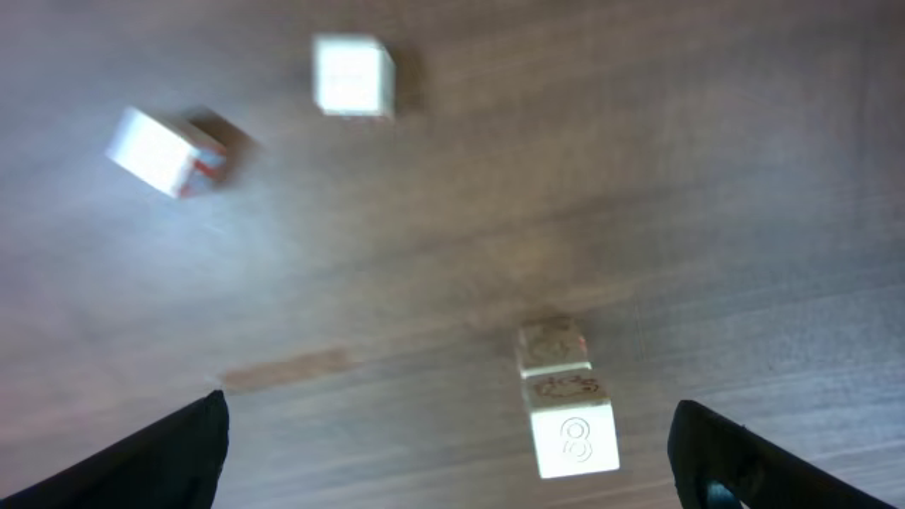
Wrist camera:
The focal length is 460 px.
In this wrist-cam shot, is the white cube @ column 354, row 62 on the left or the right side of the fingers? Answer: Left.
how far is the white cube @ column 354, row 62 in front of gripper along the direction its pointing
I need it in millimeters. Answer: Roughly 156 mm.
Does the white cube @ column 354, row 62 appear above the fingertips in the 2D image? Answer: Yes.
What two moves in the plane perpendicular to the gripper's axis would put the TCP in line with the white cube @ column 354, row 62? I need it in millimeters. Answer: Left by 44 mm / up by 64 mm.
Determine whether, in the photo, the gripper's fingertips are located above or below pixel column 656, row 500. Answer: Above.
